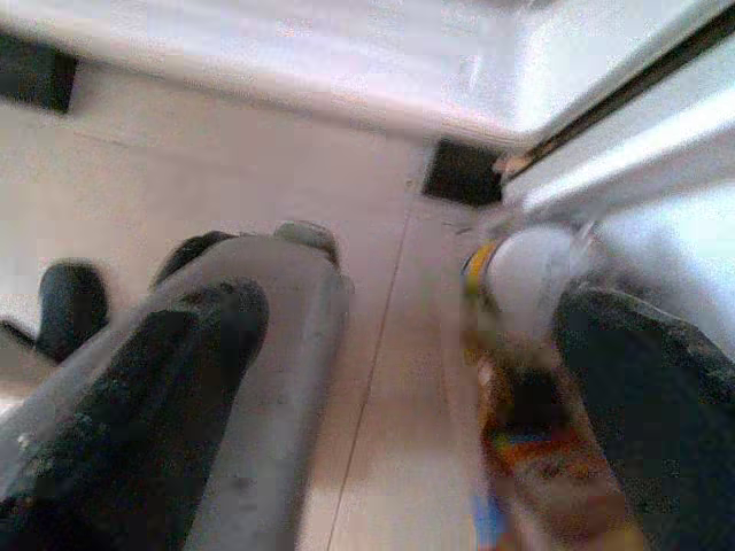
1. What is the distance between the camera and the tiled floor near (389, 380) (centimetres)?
roughly 58.7 cm
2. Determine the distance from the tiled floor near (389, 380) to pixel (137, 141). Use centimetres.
roughly 42.4 cm
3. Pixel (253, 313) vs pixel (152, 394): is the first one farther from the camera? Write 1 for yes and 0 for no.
1
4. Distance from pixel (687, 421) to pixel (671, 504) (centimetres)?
roughly 1.4 cm
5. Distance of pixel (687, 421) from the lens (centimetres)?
roughly 6.5 cm
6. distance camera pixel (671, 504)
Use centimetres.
roughly 6.9 cm
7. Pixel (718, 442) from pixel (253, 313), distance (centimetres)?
roughly 8.1 cm
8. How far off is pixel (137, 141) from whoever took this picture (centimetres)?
roughly 56.0 cm
